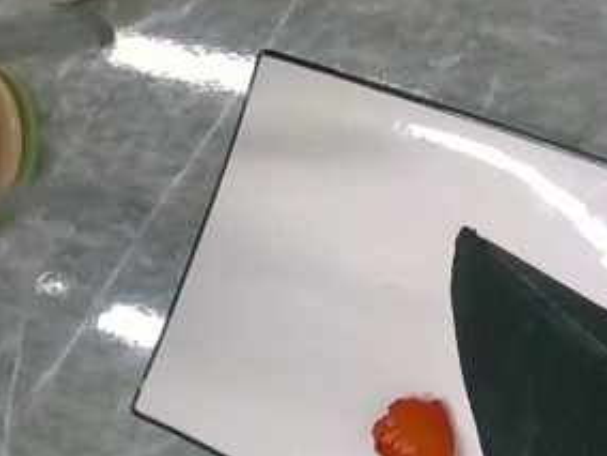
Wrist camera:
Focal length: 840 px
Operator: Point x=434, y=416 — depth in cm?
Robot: 42
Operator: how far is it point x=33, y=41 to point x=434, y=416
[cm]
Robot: 34
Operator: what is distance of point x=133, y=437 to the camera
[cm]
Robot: 50
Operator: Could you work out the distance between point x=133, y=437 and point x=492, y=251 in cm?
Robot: 41
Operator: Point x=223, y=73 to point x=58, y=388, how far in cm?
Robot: 22
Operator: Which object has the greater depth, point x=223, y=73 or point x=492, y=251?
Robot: point x=223, y=73
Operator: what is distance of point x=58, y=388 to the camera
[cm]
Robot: 52
